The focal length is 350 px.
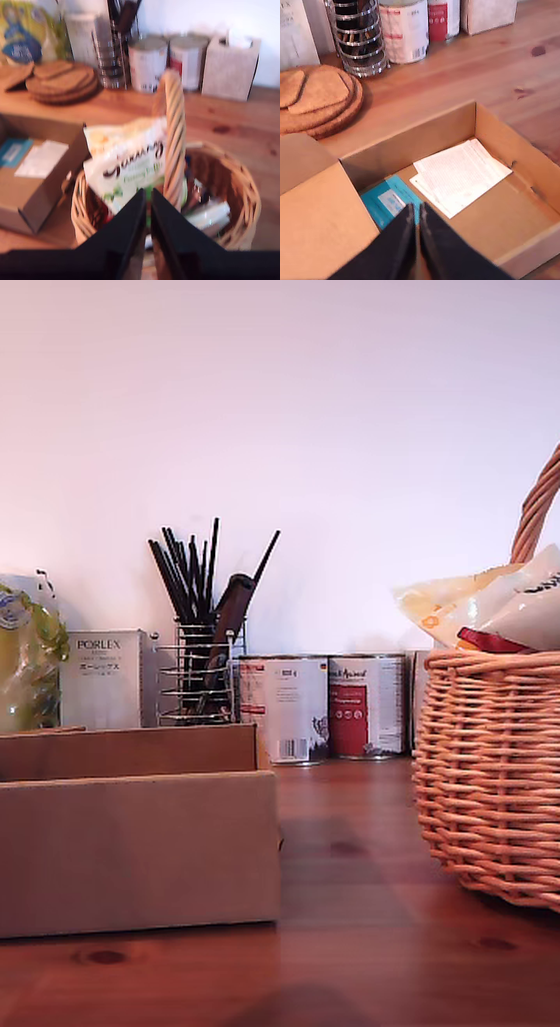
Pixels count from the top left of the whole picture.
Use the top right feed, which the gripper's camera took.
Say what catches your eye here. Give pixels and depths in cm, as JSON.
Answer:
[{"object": "white printed sheet", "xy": [461, 175], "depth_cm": 46.2}, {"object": "teal card", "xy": [388, 200], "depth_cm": 43.9}]

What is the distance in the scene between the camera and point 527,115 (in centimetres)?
54.7

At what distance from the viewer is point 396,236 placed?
10.2 cm

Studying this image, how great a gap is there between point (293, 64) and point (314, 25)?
9.5cm

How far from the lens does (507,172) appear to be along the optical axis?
462mm

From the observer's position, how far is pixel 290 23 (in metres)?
0.611

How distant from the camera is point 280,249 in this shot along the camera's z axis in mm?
355

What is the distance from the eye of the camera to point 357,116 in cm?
57.1

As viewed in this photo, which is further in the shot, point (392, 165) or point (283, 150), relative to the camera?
point (392, 165)

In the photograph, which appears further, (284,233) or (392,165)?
(392,165)

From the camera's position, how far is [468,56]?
2.255 feet

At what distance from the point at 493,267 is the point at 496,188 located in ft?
1.208

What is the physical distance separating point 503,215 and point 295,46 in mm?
474

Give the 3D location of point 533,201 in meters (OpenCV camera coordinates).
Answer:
(0.136, 0.074, 0.427)

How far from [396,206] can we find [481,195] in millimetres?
106

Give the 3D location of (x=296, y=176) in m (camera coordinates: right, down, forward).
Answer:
(-0.137, 0.040, 0.384)

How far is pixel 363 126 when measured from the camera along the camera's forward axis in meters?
0.552

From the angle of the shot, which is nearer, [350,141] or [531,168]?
[531,168]
